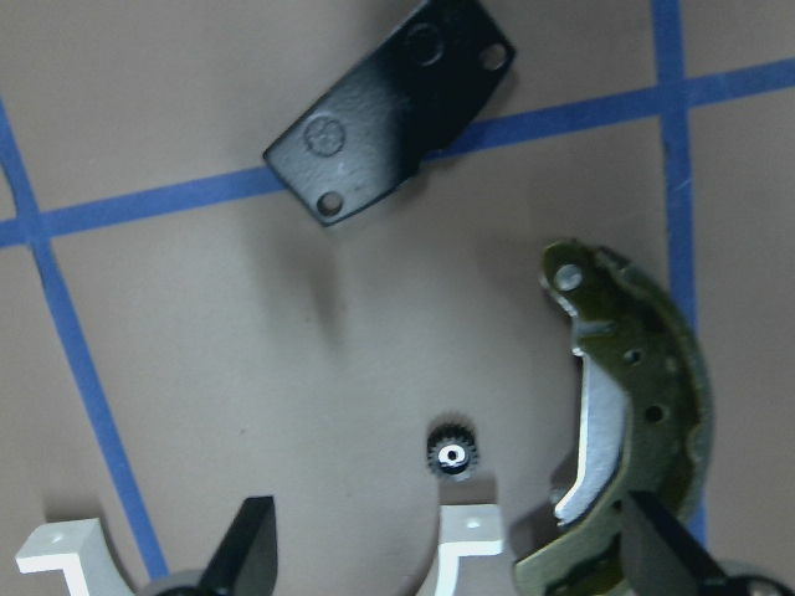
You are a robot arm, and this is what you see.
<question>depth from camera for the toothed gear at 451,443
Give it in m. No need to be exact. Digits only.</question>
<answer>0.23</answer>
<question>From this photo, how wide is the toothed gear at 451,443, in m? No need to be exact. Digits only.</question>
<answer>0.02</answer>
